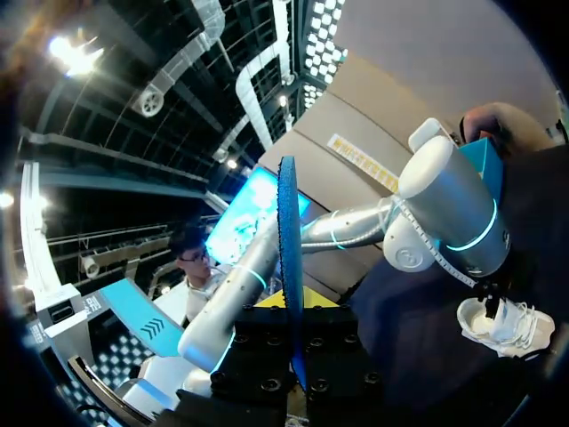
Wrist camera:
Please compare pixel (254, 106) and pixel (419, 289) and say which is nearer to the camera.
1. pixel (254, 106) 2. pixel (419, 289)
2.

Is distance camera to pixel (381, 93) smaller than 10ft?
1. Yes 2. No
1.

I want to know how far pixel (346, 93) is from the camera.
1. 10.3ft 2. 4.3ft 3. 6.6ft 4. 2.7ft
3.

Tell which is farther away: pixel (389, 118) or pixel (417, 287).
1. pixel (389, 118) 2. pixel (417, 287)
1.

distance from camera to pixel (175, 134)?
1. 36.4ft 2. 18.3ft 3. 4.7ft 4. 9.2ft
2.

Roughly how far is pixel (254, 106) from pixel (175, 134) in the actual scene?
1. 11.3ft 2. 19.1ft 3. 6.7ft
1.

how far is it pixel (419, 289) to pixel (381, 93)
1. 7.1ft 2. 15.1ft
1.

